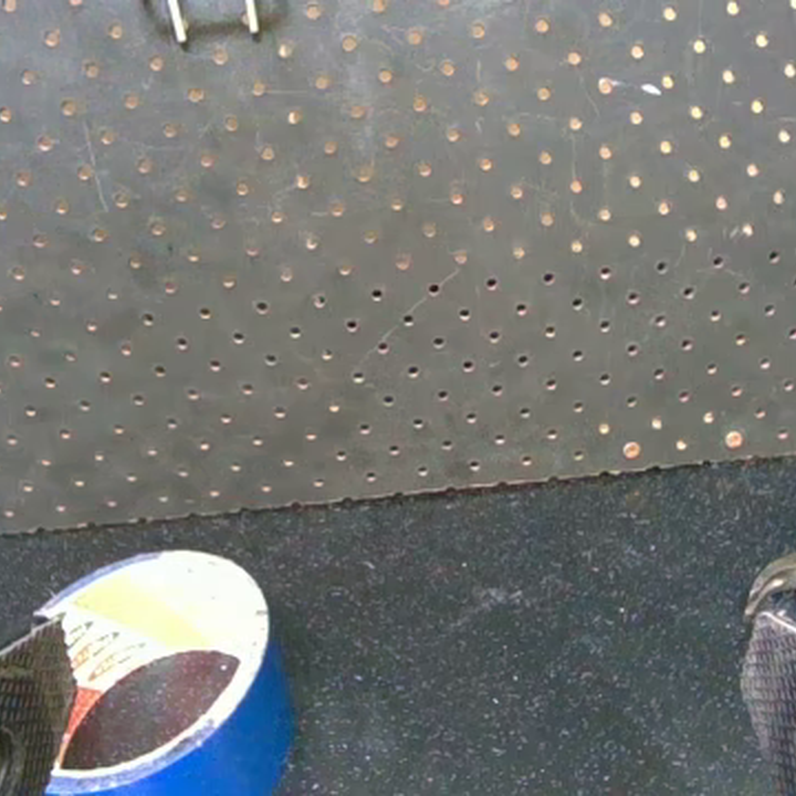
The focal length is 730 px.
Query: Say whether the blue tape roll is left of the gripper. Return a boolean.
Result: True
Query: What's the distance from my viewpoint to the blue tape roll in cm? Number only.
Result: 20.7
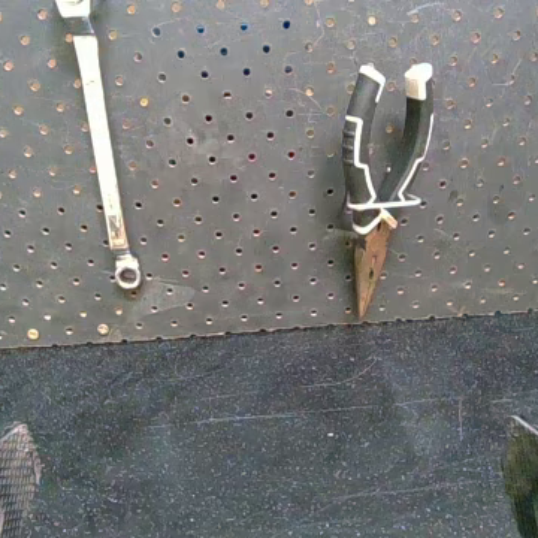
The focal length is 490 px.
Query: Say whether the wrench is left of the gripper. Return a boolean.
Result: True
Query: What's the distance from my viewpoint to the wrench in cm? Number only.
Result: 34.8
